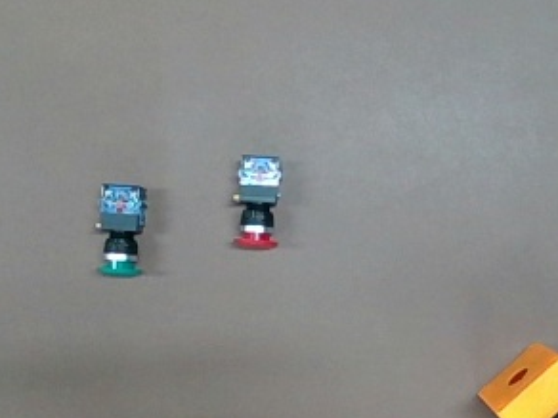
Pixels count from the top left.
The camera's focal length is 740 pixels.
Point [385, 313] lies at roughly 0.665 m from the camera.
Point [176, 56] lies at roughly 0.675 m from the camera.
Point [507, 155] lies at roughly 0.662 m from the camera.
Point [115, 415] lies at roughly 0.674 m from the camera.
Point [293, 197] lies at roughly 0.670 m from the camera.
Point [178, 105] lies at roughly 0.674 m from the camera.
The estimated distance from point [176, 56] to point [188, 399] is 0.310 m.
